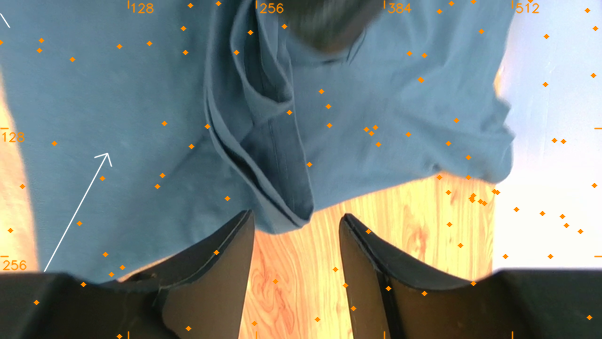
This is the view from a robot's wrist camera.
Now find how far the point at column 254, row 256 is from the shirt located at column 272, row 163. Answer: approx. 8.3 cm
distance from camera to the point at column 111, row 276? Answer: approx. 4.2 cm
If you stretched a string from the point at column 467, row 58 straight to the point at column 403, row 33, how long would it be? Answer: approx. 10.1 cm
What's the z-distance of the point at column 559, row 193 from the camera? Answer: approx. 36.0 cm
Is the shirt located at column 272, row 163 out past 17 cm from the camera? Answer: yes
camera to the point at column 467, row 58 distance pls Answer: approx. 32.7 cm
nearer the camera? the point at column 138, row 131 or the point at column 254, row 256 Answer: the point at column 138, row 131
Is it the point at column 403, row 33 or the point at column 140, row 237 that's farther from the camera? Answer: the point at column 403, row 33
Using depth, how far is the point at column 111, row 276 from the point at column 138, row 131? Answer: approx. 17.0 cm
